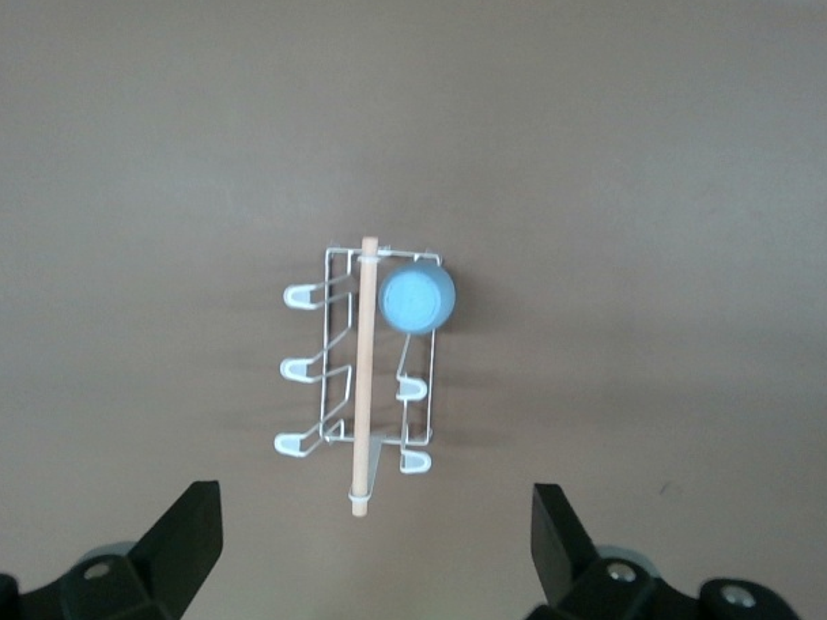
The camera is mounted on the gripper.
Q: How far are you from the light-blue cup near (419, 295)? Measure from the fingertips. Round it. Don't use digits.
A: Thirty-one centimetres.
